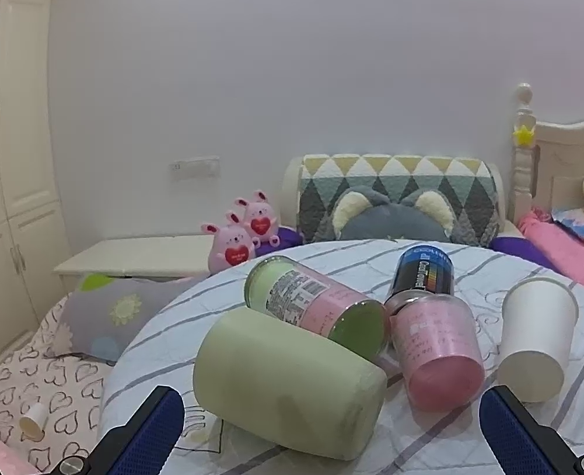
1. Under 58 centimeters from the camera, the green-lidded jar at x=313, y=304? (yes/no)
yes
2. Under 100 centimeters from the camera, the low white stand at x=132, y=257? (yes/no)
no
3. Under 40 centimeters from the camera, the pink cup at x=437, y=354? (yes/no)
yes
4. Under 70 centimeters from the camera, the dark blue can at x=422, y=269? (yes/no)
yes
5. Under 41 centimeters from the camera, the pale green cup at x=287, y=392? (yes/no)
yes
6. Under 9 centimeters from the camera, the white paper cup at x=536, y=348? (yes/no)
no
7. The spot at x=420, y=87 is how far from the camera (centimetres)?
about 116.6 centimeters
8. Looking at this photo, what's the depth of the spot at x=339, y=1 (centimetres)?
about 112.5 centimeters
